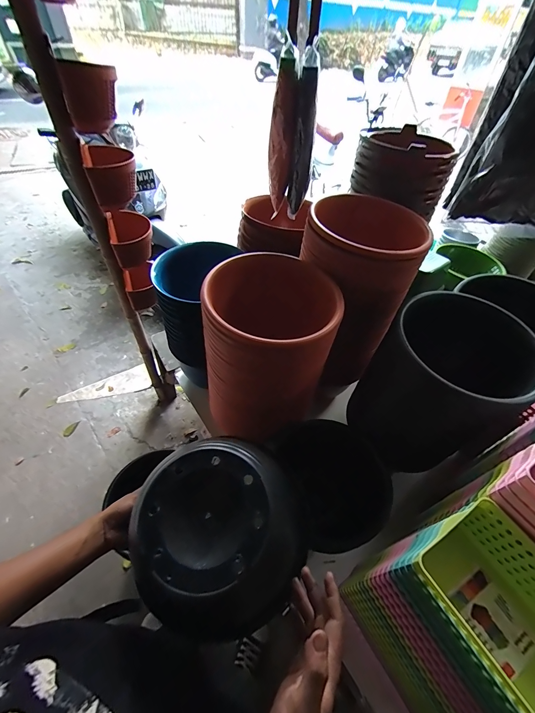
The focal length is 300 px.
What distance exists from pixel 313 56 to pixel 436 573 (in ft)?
3.013

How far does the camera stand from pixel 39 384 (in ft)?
5.145

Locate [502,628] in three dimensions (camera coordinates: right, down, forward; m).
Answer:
(0.337, 0.391, 0.429)

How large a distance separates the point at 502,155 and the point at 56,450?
1738 mm

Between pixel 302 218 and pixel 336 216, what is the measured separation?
0.283ft

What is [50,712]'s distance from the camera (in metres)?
0.241

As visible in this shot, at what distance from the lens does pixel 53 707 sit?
245mm

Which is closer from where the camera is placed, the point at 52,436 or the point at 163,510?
the point at 163,510

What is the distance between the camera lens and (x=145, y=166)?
1.627 meters

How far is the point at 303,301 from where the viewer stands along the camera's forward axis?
0.711 m

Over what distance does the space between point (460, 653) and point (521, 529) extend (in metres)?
0.184

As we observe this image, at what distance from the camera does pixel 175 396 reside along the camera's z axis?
5.330 feet

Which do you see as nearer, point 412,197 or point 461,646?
point 461,646

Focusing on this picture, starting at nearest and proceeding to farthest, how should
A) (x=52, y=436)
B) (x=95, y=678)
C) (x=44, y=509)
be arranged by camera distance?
(x=95, y=678) → (x=44, y=509) → (x=52, y=436)

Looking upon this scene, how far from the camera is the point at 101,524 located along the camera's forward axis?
480mm

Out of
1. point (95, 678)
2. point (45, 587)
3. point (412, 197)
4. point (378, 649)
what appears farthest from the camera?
point (412, 197)

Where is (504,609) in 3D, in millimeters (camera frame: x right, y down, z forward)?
(351, 376, 442)

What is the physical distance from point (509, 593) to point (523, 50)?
69.3 centimetres

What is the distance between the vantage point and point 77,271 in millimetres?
2131

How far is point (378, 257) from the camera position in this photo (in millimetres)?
650

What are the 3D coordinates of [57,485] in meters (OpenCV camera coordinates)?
(-0.909, 0.557, 1.290)

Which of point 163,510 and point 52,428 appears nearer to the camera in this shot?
point 163,510

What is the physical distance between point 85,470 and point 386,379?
132.5 cm
